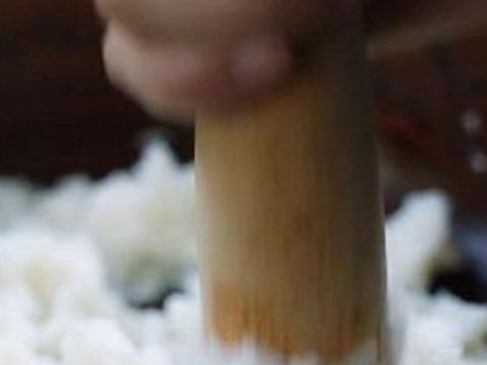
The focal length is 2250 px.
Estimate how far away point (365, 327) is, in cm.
41.0
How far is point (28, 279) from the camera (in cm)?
48.4
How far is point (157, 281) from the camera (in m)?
0.500
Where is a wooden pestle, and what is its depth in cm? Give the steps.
Pixel: (296, 210)
Opposite edges: (286, 358), (307, 45)
Size in the image = sqrt((307 - 286)^2 + (358 - 45)^2) = 314 px
True size: about 5.6 cm
Distance = focal length * true size / size in the image = 2250 * 5.6 / 314 = 40.1 cm
